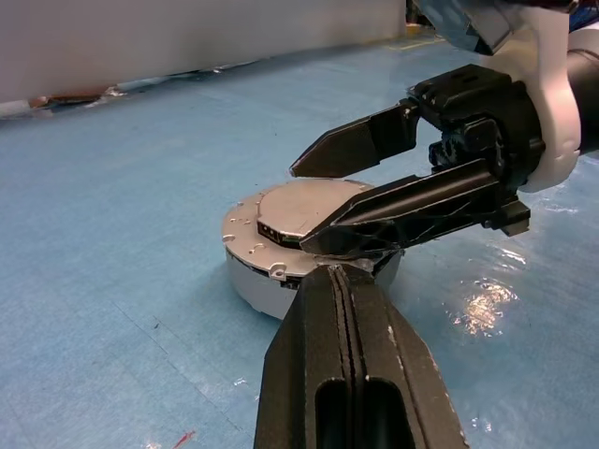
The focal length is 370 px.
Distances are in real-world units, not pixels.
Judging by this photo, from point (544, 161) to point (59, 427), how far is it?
216mm

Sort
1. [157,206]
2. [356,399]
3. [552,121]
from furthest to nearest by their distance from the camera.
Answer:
[157,206] → [552,121] → [356,399]

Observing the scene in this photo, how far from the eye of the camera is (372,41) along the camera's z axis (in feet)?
2.61

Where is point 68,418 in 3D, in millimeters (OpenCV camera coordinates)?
(-91, 75, 144)

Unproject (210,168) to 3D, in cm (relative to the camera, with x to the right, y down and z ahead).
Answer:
(-8.0, -5.3, 33.1)

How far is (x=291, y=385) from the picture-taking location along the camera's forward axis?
61 millimetres

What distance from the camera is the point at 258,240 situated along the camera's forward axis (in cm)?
17.4

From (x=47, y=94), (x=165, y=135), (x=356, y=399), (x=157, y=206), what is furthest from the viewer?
(x=47, y=94)

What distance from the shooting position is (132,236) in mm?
245

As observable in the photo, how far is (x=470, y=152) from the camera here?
0.473 ft

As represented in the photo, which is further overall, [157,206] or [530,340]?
[157,206]

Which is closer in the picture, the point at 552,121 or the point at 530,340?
the point at 552,121

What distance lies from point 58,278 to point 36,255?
0.110 ft

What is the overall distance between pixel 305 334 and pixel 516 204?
0.12m

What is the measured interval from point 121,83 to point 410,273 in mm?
534

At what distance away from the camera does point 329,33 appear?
80.8 centimetres

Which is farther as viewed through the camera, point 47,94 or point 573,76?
point 47,94

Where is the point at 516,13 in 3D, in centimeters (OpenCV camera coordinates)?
(7.5, -7.4, 12.6)

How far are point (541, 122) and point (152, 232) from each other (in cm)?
22.5

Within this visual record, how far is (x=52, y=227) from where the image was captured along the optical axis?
0.26 meters

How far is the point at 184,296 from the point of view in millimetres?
198

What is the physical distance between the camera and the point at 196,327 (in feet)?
0.59

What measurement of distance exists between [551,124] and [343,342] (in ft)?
0.41
